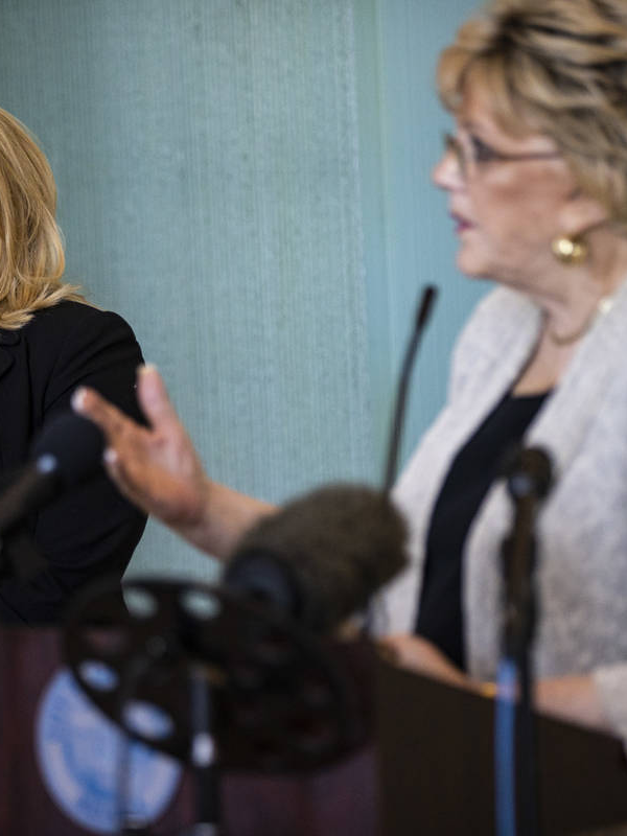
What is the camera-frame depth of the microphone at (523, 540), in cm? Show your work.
Edge pixels: (532, 445), (508, 659)
Physical size across the line of sight ≈ 16.1 cm
Apparent size = √((532 - 508)² + (659 - 445)²) = 215 px
Focal length ≈ 3170 px
Depth = focal length × physical size / apparent size = 3170 × 16.1 / 215 = 237.4 cm
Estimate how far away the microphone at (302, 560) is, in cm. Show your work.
Edge pixels: (382, 491), (271, 609)
Physical size across the line of sight ≈ 11.5 cm
Apparent size = √((382 - 271)² + (609 - 491)²) = 162 px
Depth = focal length × physical size / apparent size = 3170 × 11.5 / 162 = 225.0 cm
